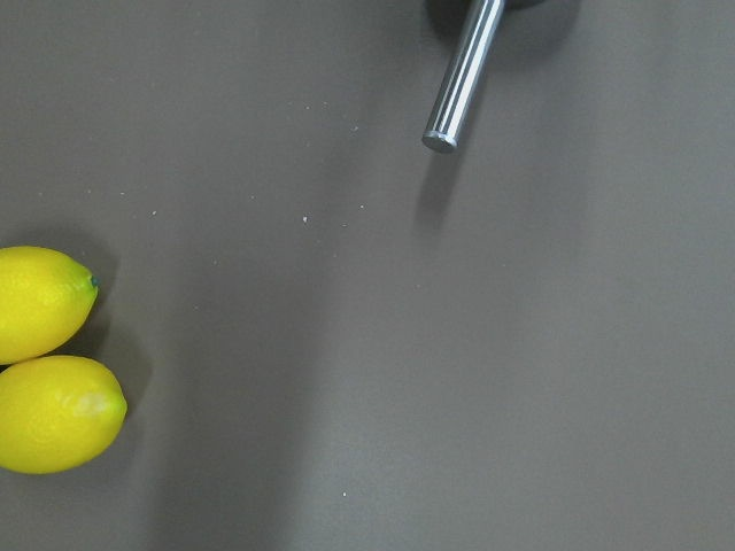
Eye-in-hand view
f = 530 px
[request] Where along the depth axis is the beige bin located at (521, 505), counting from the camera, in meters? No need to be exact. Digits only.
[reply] beige bin not visible
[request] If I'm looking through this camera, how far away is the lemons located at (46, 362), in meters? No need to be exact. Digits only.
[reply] 0.30
